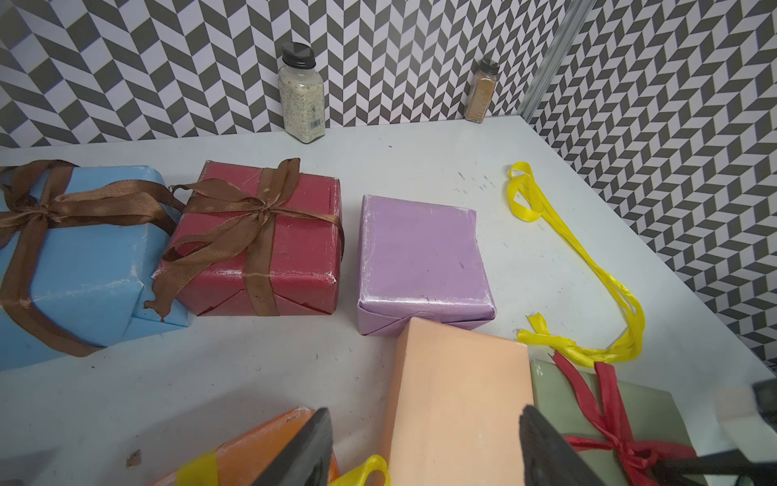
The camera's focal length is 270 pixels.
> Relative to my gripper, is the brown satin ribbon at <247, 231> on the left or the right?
Left
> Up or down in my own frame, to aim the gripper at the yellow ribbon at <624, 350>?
Down
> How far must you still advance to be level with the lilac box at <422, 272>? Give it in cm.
17.6 centimetres
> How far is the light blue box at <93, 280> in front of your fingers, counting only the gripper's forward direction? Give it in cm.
10.7 centimetres
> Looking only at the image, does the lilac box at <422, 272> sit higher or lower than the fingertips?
Higher
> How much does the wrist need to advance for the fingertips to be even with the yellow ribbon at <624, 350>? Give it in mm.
224 millimetres
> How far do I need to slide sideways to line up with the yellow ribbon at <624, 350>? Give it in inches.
Right 12.1 inches
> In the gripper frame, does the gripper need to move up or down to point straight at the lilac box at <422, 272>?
Down
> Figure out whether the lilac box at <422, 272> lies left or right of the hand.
Right
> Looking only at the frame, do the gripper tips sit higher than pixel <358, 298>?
No
